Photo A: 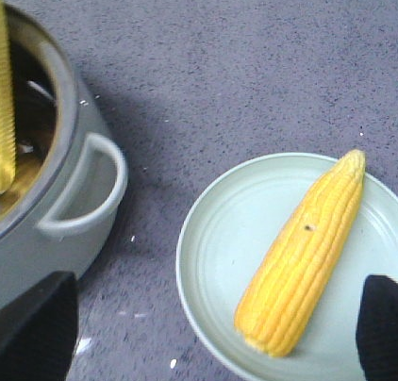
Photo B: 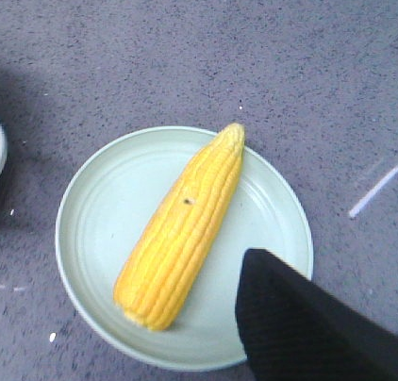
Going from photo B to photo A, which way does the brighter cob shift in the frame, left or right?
right
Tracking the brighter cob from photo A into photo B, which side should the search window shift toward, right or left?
left
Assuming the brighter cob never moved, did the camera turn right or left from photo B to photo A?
left
